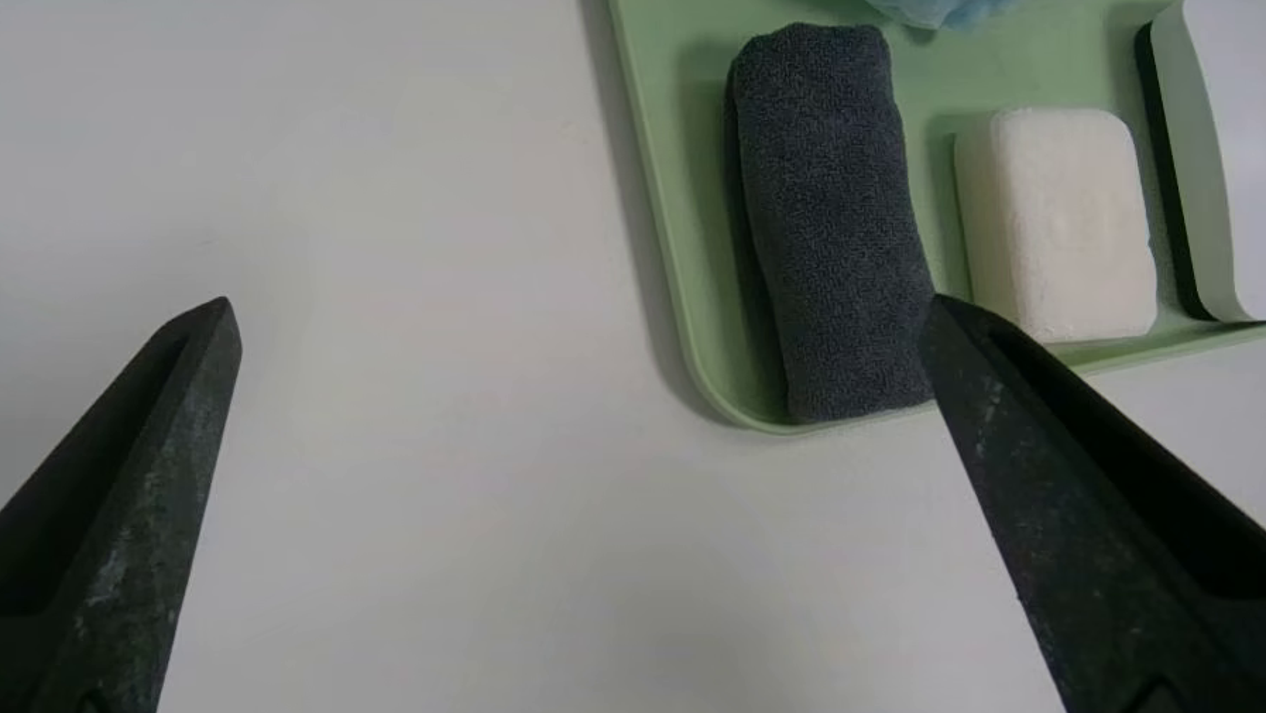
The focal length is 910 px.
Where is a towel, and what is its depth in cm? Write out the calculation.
Pixel: (830, 216)
Edge pixels: (797, 25), (871, 413)
Apparent size = sqrt((871 - 797)^2 + (413 - 25)^2) = 395 px
Actual size ≈ 12.6 cm
Depth = focal length * actual size / apparent size = 910 * 12.6 / 395 = 29.0 cm
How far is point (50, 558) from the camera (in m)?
0.081
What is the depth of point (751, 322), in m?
0.316
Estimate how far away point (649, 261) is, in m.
0.314
